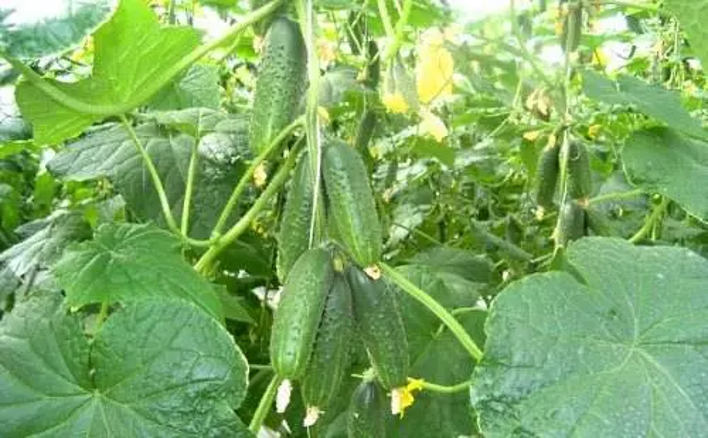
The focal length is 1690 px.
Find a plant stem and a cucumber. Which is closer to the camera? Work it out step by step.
Plant stem: at (248, 214), depth ~ 127.2 cm
Cucumber: at (330, 349), depth ~ 114.6 cm
Comparison: 114.6 < 127.2
Closer to the camera: cucumber
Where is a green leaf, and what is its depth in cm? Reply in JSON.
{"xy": [169, 169], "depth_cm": 152.8}
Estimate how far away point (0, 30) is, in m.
1.019
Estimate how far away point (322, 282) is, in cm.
113.0
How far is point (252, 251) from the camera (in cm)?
162.3
